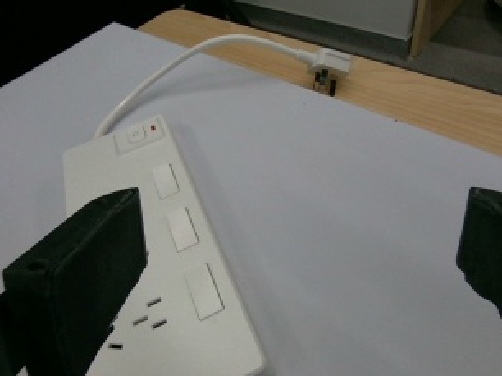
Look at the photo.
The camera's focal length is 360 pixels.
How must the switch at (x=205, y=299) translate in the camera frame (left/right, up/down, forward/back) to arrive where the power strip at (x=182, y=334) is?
Left by 10 millimetres, down by 14 millimetres, back by 9 millimetres.
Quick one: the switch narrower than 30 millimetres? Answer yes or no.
Yes.
